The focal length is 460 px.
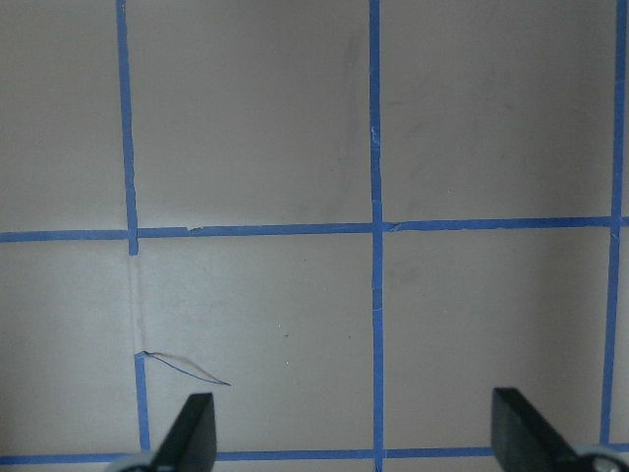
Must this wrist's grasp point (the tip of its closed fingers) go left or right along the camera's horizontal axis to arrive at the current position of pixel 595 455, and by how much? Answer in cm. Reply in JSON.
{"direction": "right", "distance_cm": 5.3}

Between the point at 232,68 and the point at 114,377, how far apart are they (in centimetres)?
33.7

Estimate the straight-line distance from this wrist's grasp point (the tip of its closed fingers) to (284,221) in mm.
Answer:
309

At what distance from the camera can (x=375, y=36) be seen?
43.7cm

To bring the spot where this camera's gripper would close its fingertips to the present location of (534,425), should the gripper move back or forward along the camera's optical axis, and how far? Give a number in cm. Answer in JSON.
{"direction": "back", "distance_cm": 4.1}

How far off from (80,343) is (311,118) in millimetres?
331

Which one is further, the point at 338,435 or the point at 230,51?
the point at 338,435

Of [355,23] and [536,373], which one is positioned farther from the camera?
[536,373]

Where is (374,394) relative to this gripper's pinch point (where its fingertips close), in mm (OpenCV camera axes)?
(49, 108, 316)

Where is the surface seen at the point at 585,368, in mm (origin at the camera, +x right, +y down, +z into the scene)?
(278, 137, 472)

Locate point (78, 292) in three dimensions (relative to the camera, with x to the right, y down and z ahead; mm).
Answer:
(-244, 58, 467)

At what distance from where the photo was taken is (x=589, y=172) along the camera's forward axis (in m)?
0.450

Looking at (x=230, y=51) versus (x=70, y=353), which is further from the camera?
(x=70, y=353)

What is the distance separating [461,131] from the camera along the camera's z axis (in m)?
0.446

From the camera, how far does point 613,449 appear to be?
48.1 cm

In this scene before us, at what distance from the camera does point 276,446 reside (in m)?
0.483

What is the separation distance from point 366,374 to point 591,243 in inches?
10.33

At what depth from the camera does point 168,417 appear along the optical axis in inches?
18.93

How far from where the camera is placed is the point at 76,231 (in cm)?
46.0

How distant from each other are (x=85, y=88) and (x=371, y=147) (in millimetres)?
286

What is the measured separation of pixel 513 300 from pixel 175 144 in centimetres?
37.3

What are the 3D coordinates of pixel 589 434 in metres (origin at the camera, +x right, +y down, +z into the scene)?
(0.288, 0.209, 0.479)

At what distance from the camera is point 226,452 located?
48.4cm

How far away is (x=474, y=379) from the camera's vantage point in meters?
0.474

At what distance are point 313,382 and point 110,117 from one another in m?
0.334
